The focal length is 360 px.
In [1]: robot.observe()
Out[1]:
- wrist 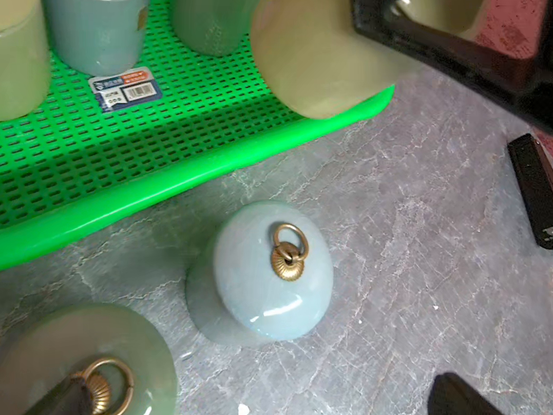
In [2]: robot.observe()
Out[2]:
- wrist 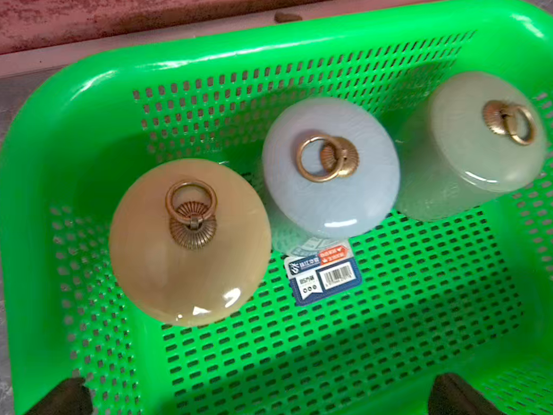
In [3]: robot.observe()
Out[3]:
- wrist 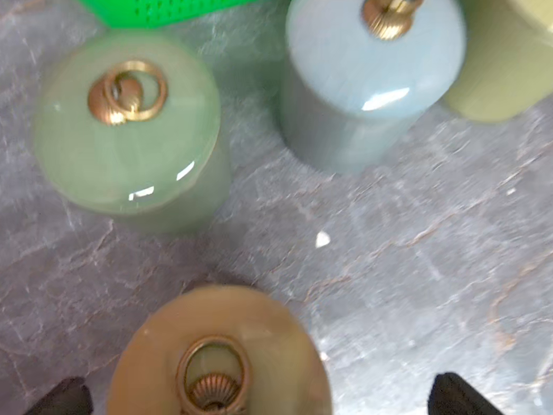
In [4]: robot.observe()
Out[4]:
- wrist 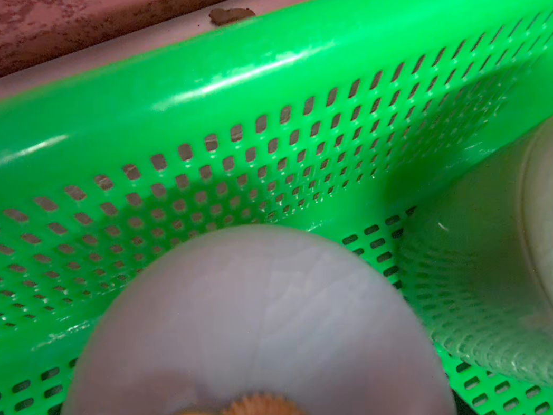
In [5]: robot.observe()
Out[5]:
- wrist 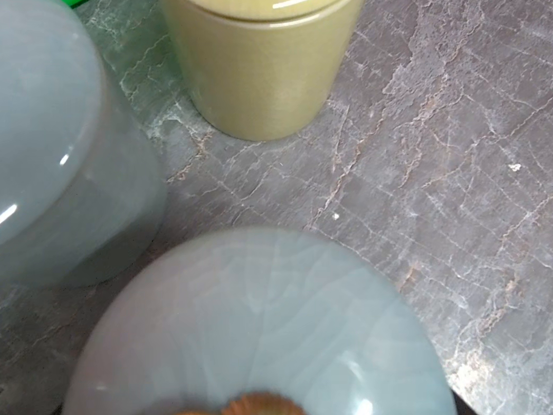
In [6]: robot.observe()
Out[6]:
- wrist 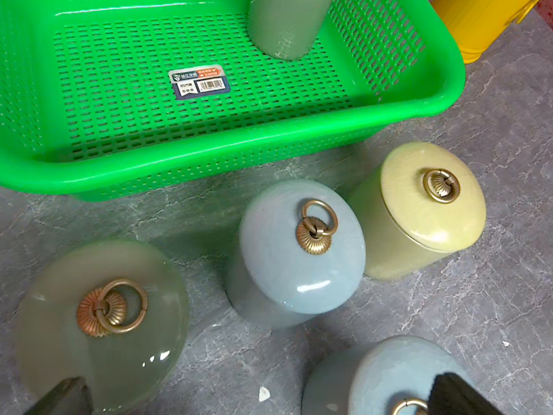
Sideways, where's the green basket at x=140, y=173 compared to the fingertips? 2.6 inches to the left
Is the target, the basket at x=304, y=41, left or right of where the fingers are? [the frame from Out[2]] Right
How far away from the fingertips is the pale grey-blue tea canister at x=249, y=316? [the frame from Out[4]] About 1.5 inches
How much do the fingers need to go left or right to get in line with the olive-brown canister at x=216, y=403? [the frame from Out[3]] 0.5 inches to the left
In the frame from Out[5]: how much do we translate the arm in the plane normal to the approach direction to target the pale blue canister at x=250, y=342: 0.1 inches to the left, 1.4 inches up
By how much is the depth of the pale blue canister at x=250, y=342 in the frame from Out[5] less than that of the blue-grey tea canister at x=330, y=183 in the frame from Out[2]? 4.8 inches
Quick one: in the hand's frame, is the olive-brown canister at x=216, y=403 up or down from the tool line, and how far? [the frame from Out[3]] 0.7 inches down
